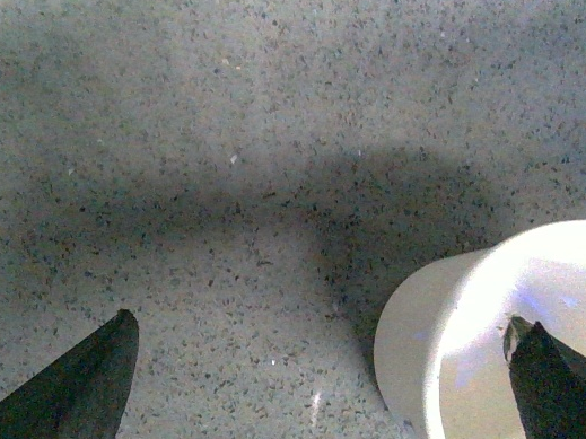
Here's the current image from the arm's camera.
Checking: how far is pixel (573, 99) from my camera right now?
It's 9 inches away.
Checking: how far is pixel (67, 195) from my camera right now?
It's 8 inches away.
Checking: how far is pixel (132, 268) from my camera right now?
It's 8 inches away.
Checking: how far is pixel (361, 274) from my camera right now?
It's 8 inches away.
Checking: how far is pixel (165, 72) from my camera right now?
It's 9 inches away.
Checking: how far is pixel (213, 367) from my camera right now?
It's 8 inches away.
